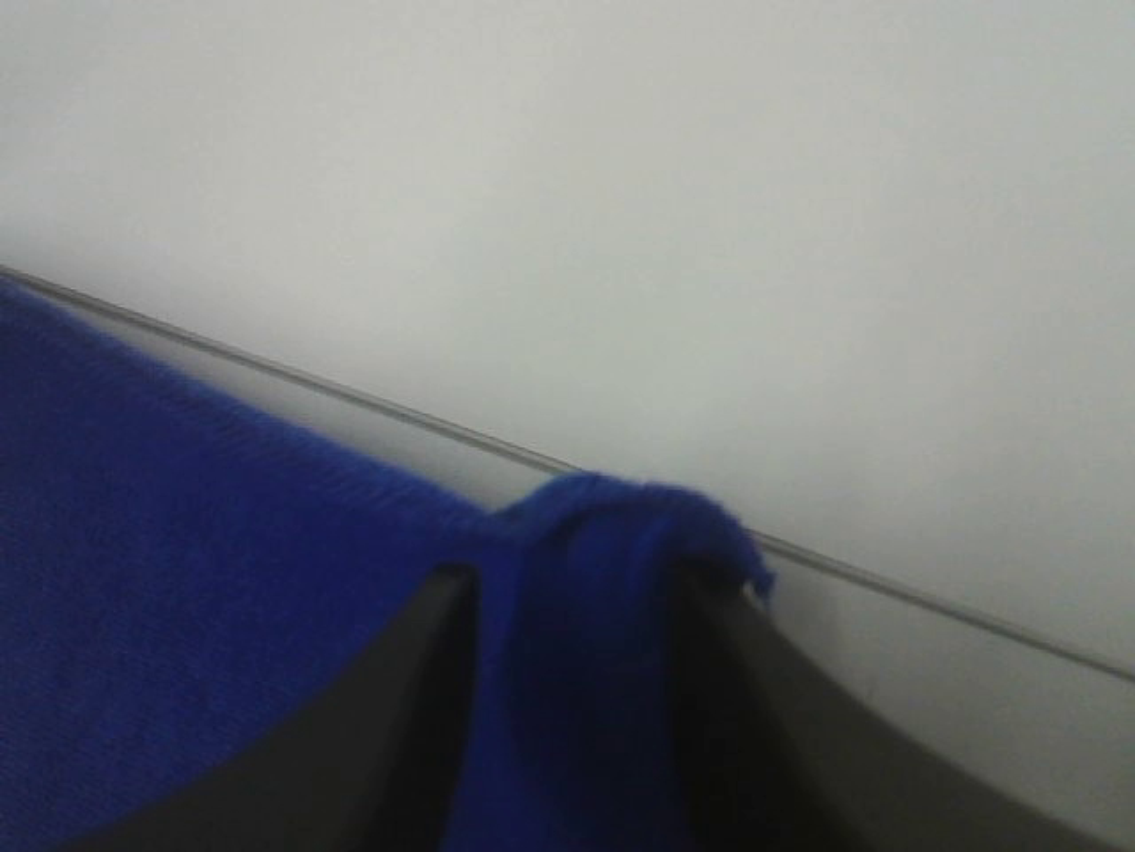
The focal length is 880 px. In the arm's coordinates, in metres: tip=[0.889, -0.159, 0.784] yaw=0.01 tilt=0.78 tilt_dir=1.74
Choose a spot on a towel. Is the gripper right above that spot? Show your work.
Towel: pixel (203, 554)
Spot straight below the gripper: (603, 665)
Offset right in the image ≈ -0.079 m
Offset up in the image ≈ 0.023 m
Image right, in the arm's axes = (cos(yaw), sin(yaw)) = (cos(0.01), sin(0.01)) = (1.000, 0.010)
Image up, in the arm's axes = (-sin(yaw), cos(yaw)) = (-0.010, 1.000)
Move = offset right × image right + offset up × image up = -0.079 × (1.000, 0.010) + 0.023 × (-0.010, 1.000) = (-0.079, 0.022) m
Target = tip + move = (0.889, -0.159) + (-0.079, 0.022) = (0.810, -0.137) m
Length of the move = √((-0.079)² + 0.022²) = 0.082 m
Lined up (within 0.02 m)? 0.082 ≥ 0.02, so no
